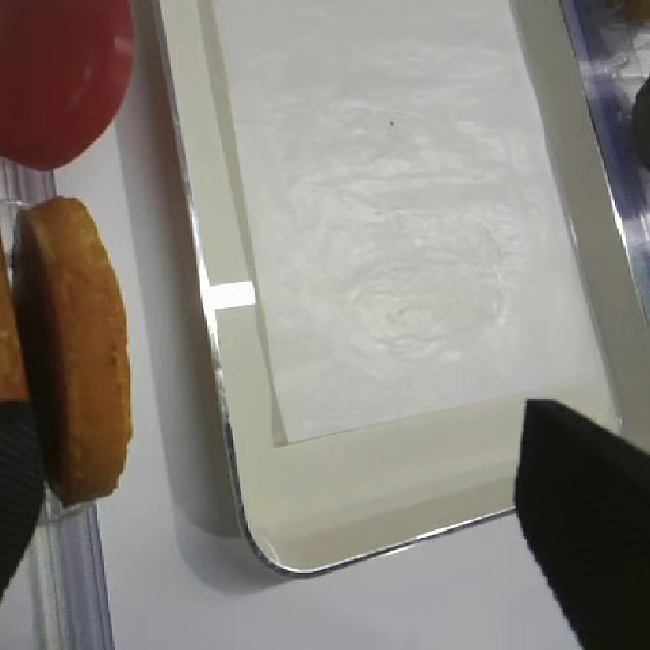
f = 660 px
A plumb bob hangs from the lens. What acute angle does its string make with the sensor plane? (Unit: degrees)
Roughly 62°

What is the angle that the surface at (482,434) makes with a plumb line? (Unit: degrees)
Roughly 89°

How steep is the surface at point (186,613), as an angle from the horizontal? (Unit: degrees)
Roughly 0°

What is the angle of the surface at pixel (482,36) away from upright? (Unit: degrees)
Roughly 89°

